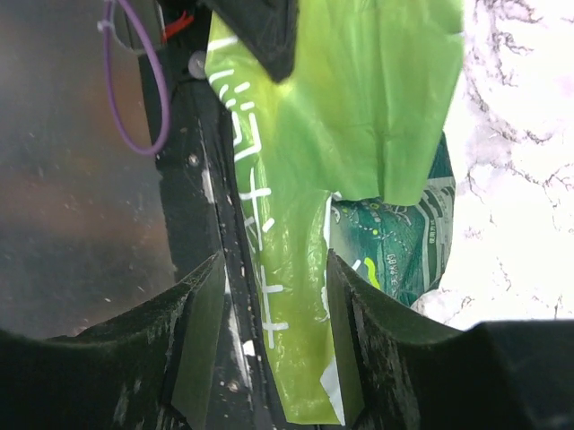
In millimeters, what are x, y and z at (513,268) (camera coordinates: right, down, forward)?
(192, 44, 298)

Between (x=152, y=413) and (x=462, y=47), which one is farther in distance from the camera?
(x=462, y=47)

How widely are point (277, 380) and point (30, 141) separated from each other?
457 mm

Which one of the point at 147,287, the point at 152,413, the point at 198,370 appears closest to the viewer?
the point at 152,413

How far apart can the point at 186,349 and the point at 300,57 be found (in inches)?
6.12

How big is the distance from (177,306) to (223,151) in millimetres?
297

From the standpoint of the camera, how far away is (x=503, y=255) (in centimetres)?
30.0

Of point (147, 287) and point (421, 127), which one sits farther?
point (147, 287)

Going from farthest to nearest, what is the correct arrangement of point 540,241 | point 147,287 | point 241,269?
point 147,287 > point 241,269 > point 540,241

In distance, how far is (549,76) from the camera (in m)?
0.292

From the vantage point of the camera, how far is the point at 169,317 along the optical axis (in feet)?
0.278

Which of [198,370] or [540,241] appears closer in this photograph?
[198,370]

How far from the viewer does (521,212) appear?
29.7 centimetres

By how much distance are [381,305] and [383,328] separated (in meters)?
0.017

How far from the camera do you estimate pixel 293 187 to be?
18.4 centimetres

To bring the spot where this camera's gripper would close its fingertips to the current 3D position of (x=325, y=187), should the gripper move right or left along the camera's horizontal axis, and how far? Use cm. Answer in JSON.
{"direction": "right", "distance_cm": 2.5}

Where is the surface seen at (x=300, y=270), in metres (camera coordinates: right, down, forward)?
(0.005, 0.027, 0.178)

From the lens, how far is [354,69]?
0.557ft

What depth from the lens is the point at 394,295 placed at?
0.205 metres

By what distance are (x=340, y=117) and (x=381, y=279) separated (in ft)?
0.304

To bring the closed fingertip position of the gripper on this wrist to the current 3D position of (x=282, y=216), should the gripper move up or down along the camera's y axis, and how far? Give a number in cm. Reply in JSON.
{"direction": "up", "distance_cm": 2.0}

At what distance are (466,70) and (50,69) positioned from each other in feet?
1.561

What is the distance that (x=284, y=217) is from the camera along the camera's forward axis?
0.180 meters

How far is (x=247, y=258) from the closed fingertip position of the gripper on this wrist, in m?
0.217

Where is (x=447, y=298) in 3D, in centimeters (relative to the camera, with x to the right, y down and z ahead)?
(14.1, 7.3, 31.2)

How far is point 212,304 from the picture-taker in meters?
0.124

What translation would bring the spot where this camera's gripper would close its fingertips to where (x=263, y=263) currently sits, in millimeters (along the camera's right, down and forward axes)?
(-7, 4, 30)
